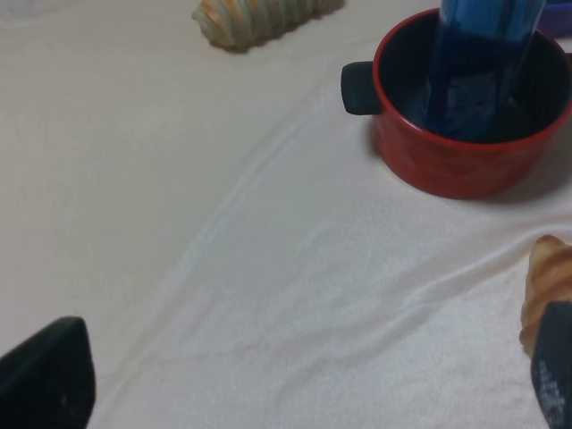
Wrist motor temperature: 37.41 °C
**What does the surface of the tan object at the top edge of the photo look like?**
It has a series of raised, spiral-like ridges running across it.

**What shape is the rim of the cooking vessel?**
Round, like a circle

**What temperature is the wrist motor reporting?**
The wrist motor is reporting 37.41 °C.

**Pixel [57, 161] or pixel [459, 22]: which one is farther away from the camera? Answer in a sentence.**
Pixel [57, 161] is further.

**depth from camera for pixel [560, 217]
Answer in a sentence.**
It's roughly 41.2cm from the lens.

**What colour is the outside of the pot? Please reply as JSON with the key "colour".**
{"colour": "red"}

